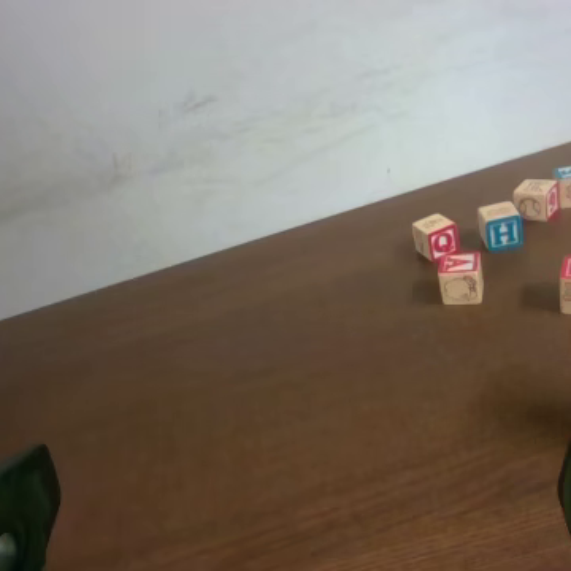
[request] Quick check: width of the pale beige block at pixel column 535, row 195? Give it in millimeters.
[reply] ~41 mm
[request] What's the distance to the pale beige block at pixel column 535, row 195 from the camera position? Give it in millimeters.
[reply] ~471 mm
